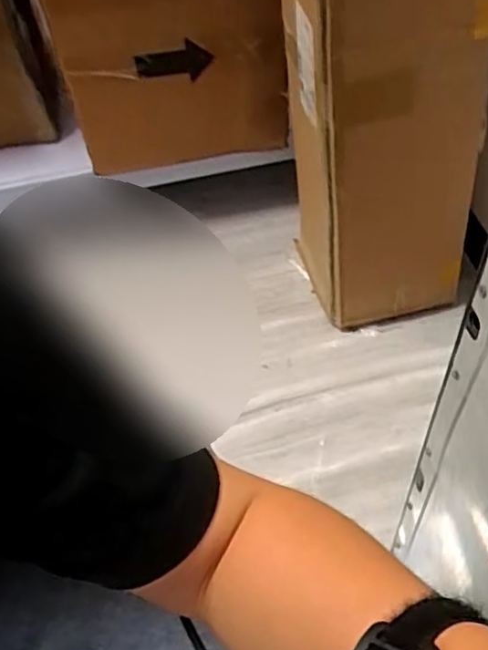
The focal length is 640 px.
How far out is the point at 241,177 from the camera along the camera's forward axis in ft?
3.743

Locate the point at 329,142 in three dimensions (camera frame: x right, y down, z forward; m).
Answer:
(0.100, -0.210, 0.743)

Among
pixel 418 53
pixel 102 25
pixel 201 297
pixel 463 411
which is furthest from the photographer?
pixel 201 297

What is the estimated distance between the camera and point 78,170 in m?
1.058

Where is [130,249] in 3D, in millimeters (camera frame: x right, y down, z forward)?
(-188, -126, 1121)

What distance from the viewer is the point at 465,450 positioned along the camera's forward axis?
1.421 ft

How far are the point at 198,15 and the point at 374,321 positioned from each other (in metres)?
0.490

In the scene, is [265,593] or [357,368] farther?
[357,368]

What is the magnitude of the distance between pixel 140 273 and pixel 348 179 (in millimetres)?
445

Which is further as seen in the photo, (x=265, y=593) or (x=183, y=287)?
(x=183, y=287)

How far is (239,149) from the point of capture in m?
1.064

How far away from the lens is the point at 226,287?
1.085 m

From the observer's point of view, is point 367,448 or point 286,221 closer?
point 367,448

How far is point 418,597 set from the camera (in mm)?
241

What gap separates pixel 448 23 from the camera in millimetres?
683

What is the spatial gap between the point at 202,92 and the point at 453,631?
0.917 metres

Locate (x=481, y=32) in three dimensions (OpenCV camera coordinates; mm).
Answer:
(254, -313, 676)

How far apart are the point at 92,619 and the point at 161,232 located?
2.769 ft

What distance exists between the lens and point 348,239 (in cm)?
86.0

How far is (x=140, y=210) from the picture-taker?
3.794 feet

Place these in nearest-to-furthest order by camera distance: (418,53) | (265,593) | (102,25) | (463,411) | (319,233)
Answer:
(265,593)
(463,411)
(418,53)
(102,25)
(319,233)

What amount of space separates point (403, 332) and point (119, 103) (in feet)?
1.920

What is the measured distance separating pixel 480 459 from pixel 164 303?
2.339ft
